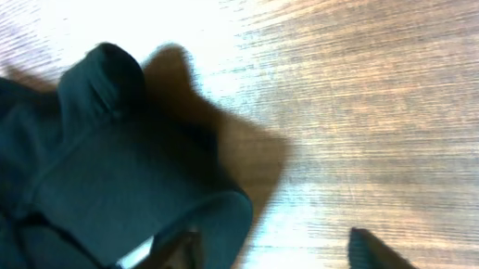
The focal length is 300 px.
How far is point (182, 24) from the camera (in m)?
0.160
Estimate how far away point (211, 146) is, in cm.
17.0
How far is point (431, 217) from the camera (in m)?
0.143
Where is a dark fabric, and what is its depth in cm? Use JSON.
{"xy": [94, 163], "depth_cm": 14.4}
